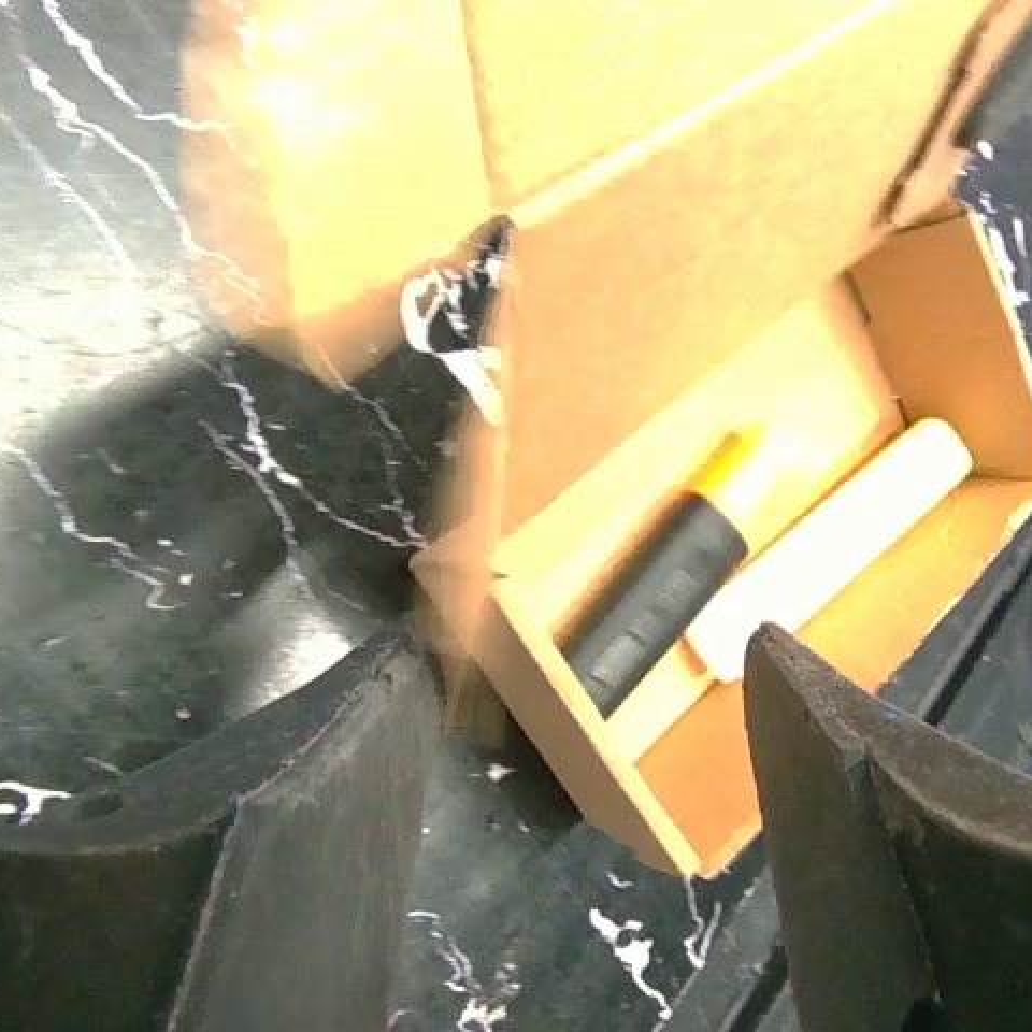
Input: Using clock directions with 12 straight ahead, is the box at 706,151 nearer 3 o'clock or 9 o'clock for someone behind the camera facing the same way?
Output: 3 o'clock
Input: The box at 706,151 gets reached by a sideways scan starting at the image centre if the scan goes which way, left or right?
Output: right
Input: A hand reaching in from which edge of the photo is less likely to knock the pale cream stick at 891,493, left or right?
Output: left
